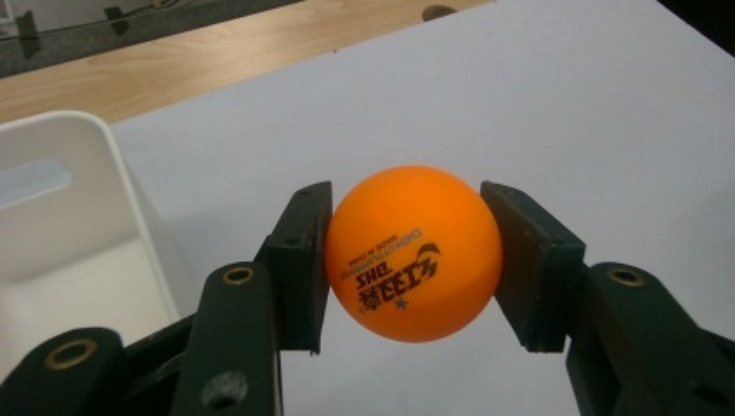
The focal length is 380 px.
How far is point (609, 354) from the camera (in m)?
0.061
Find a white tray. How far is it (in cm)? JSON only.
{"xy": [61, 234], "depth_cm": 20.5}
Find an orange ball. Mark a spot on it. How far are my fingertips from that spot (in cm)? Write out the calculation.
Where the fingertips would meet: pixel (401, 214), depth ≈ 11.2 cm
Orange ball: pixel (413, 252), depth ≈ 7.9 cm
Forward = object depth - fingertip depth = 7.9 - 11.2 = -3.3 cm
Right of the fingertips ≈ 0.0 cm
Down from the fingertips ≈ 0.7 cm
Total distance = sqrt(forward^2 + right^2 + down^2) = sqrt((-3.3)^2 + 0.0^2 + 0.7^2) = 3.4 cm
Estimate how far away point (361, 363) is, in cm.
21.9
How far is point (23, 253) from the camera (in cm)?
20.0
